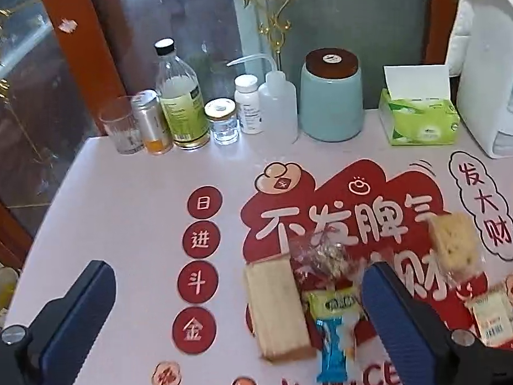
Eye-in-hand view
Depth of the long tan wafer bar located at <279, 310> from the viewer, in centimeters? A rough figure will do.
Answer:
About 35 centimeters
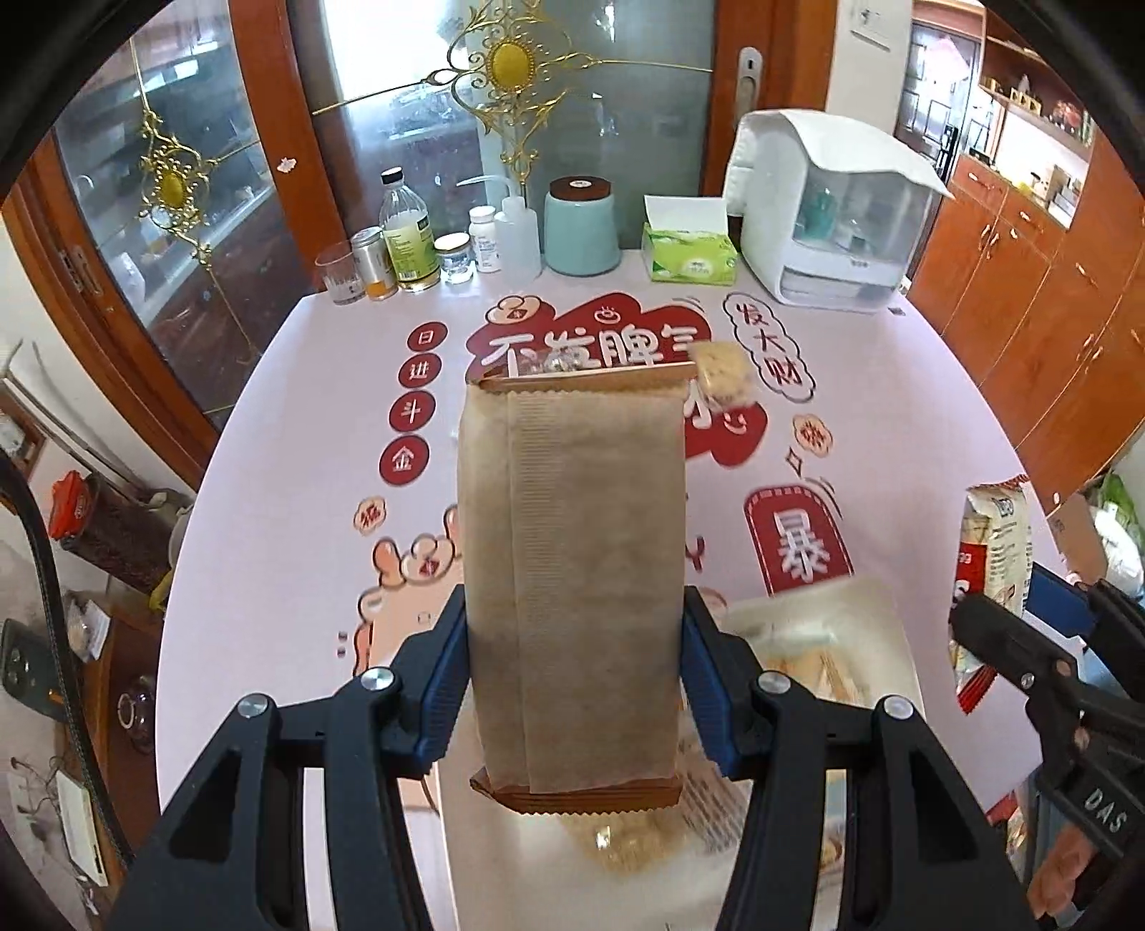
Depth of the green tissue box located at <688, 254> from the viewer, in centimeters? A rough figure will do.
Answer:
About 54 centimeters
